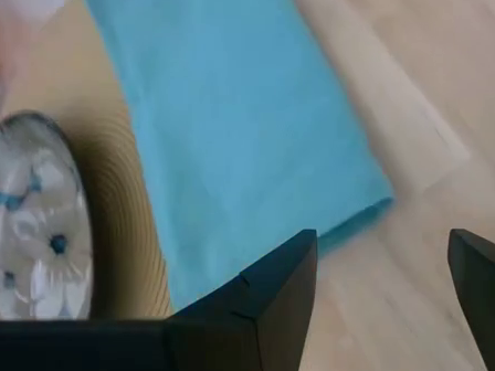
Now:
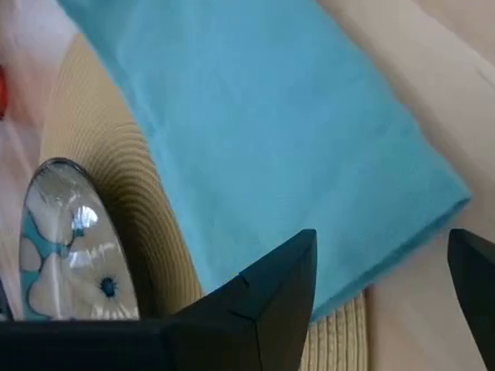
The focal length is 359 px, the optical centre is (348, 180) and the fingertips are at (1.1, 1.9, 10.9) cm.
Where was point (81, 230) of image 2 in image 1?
[38, 185]
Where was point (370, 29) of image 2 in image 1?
[344, 57]
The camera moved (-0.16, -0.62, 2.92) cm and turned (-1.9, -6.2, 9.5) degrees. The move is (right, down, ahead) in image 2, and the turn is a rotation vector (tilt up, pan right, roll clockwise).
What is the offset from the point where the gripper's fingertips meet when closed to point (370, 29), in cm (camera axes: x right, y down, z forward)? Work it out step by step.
In image 1: (344, 57)
Lens distortion: small
With the camera's turn undone = (344, 57) rotated by (1.9, 6.2, -9.5) degrees = (361, 43)
Shift in y = 43 - 29 = 14 px
Pixels from centre = 43 - 180 = -137 px
Depth = (focal length * move down - pixels from centre * move ahead) / shift = (359 * (-0.62) - (-137) * 2.92) / 14 = (-222.58 - (-400.04)) / 14 = 177.46 / 14 = 12.7 cm
Right of the camera = (x - centre x) * depth / focal length = (370 - 348) * 12.7 / 359 = 0.8 cm
Down from the camera = (y - centre y) * depth / focal length = (29 - 180) * 12.7 / 359 = -5.3 cm
From the fingertips = (right, down, depth) - fingertips = (0.8, -5.3, 12.7) - (1.1, 1.9, 10.9) = (-0.3, -7.2, 1.8) cm
Between the fingers? no
